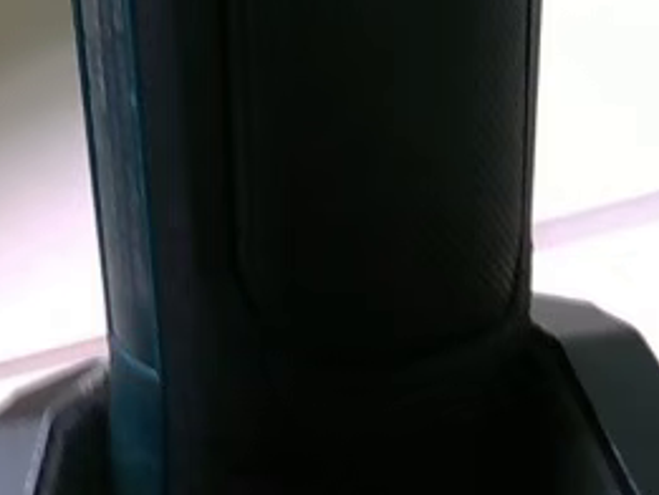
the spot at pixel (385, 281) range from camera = 6.8 centimetres
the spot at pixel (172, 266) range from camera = 6.7 centimetres
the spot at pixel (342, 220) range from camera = 6.6 centimetres
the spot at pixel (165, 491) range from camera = 7.3 centimetres
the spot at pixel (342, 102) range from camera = 6.4 centimetres
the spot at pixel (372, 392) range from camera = 7.0 centimetres
